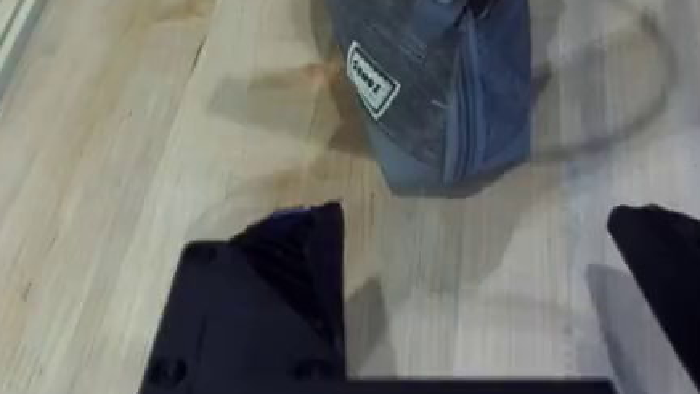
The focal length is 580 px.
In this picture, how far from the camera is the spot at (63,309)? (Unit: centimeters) Approximately 31.6 cm
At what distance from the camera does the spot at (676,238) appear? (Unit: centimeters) Approximately 17.4 cm
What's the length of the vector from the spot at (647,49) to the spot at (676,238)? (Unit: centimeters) Approximately 17.6 cm
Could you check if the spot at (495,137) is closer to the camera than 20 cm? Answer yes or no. No
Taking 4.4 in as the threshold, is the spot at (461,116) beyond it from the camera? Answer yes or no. Yes
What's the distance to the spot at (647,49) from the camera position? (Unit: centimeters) Approximately 31.1 cm
